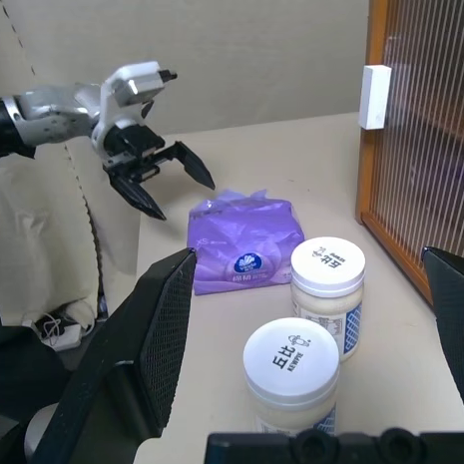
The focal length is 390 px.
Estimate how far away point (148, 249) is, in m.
0.418
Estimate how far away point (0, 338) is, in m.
0.748
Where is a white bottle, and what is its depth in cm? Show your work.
Position in the image: (289, 354)
Endpoints: (245, 376), (337, 376)
Size in pixels = 337 − 245 = 92 px
Real size ≈ 4.4 cm
Depth = focal length × real size ÷ size in pixels = 390 × 4.4 ÷ 92 = 18.7 cm
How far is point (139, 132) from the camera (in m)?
0.415
